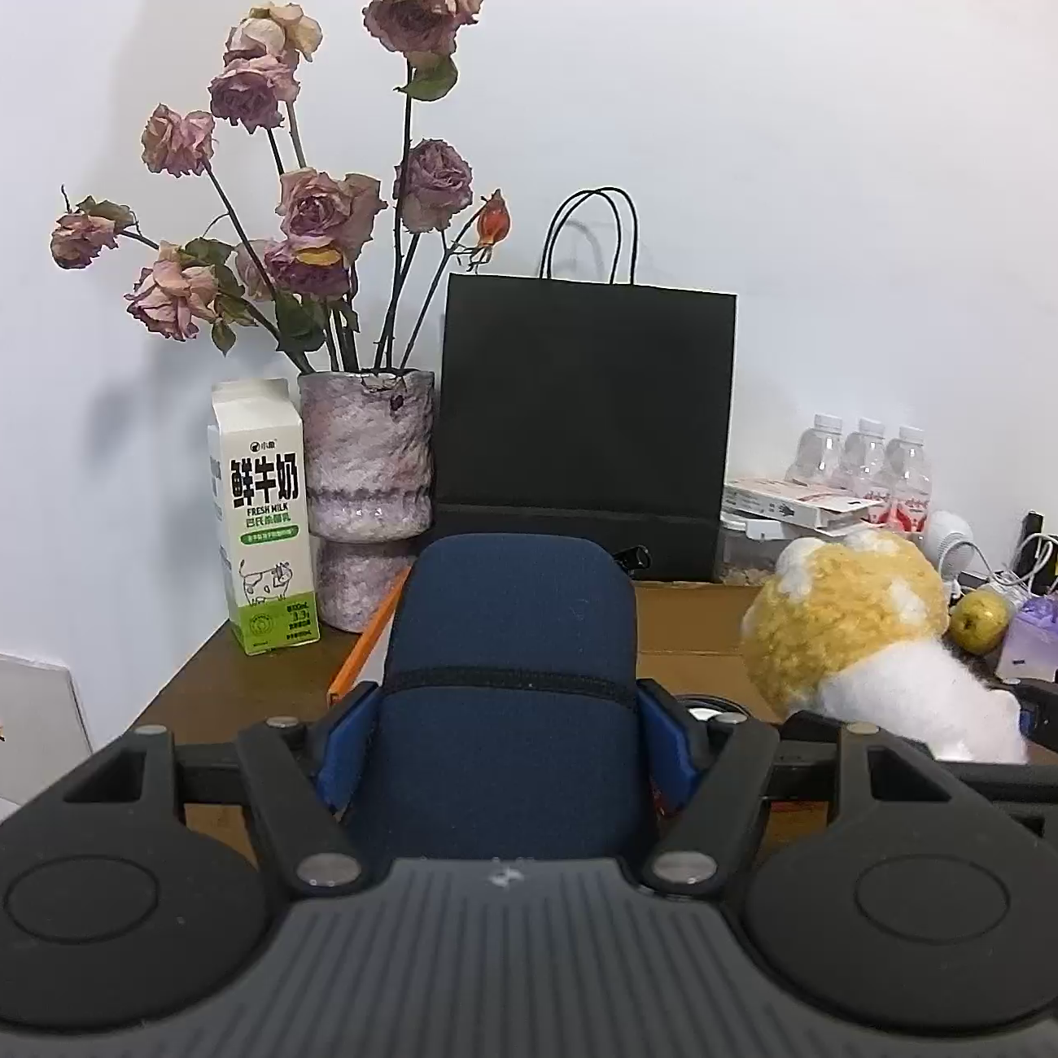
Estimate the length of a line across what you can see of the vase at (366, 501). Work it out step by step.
Real span ≈ 10.9 cm
Opposite edges: (308, 502), (430, 501)
Apparent span = √((430 − 308)² + (502 − 501)²) = 122 px
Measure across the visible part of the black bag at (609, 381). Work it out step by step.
Real span ≈ 24.7 cm
Opposite edges: (442, 366), (730, 392)
Apparent span = √((730 − 442)² + (392 − 366)²) = 289 px
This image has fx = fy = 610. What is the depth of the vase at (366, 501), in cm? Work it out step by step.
Depth = focal length × real span ÷ apparent span = 610 × 10.9 ÷ 122 = 54.5 cm
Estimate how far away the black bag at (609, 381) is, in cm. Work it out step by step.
Depth = focal length × real span ÷ apparent span = 610 × 24.7 ÷ 289 = 52.1 cm
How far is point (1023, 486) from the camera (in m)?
0.624
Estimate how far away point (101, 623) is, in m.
0.682
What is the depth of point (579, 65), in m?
0.503
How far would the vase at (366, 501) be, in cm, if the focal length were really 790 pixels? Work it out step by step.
Depth = focal length × real span ÷ apparent span = 790 × 10.9 ÷ 122 = 70.6 cm
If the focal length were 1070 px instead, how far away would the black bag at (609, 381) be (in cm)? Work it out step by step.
Depth = focal length × real span ÷ apparent span = 1070 × 24.7 ÷ 289 = 91.4 cm
